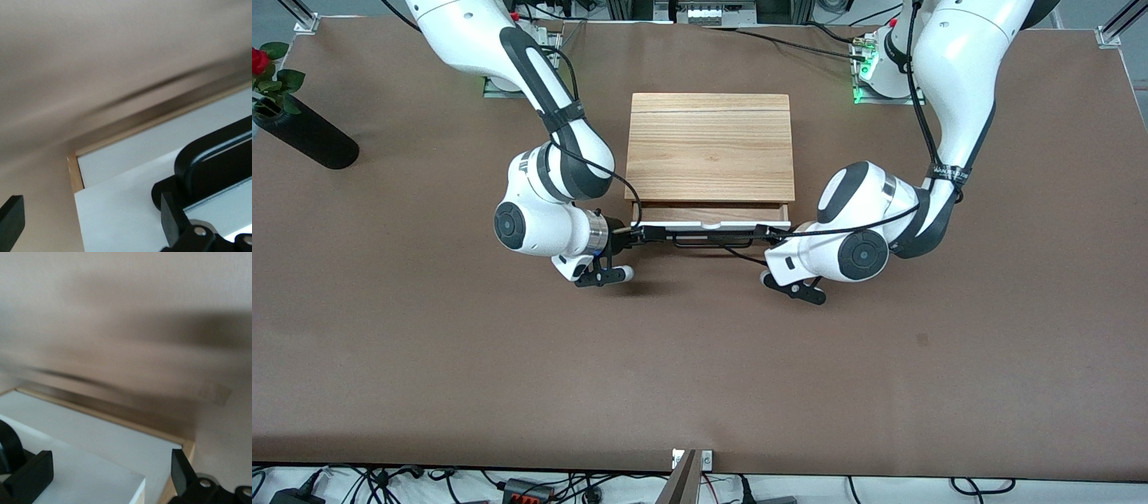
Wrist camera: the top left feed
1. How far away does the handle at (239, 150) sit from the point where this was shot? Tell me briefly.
Looks like 17cm.
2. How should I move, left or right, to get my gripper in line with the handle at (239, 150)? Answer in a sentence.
That's right.
